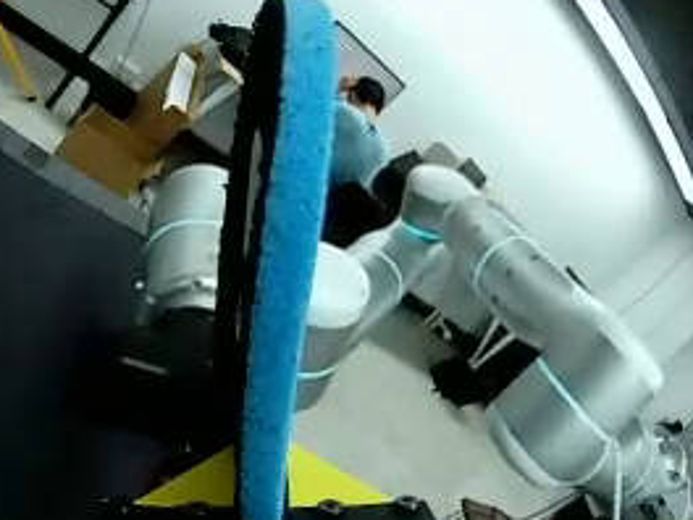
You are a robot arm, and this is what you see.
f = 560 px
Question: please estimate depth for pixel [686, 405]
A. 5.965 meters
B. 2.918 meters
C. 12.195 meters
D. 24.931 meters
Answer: A

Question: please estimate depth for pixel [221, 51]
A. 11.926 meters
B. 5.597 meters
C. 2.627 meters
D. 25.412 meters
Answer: C

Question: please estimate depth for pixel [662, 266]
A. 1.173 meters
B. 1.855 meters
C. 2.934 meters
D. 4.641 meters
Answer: D

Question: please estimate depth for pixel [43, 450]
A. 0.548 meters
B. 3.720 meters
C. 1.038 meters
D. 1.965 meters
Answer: A

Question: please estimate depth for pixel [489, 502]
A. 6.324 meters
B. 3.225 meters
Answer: B

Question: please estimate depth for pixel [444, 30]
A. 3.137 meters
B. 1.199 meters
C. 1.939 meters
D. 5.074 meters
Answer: A

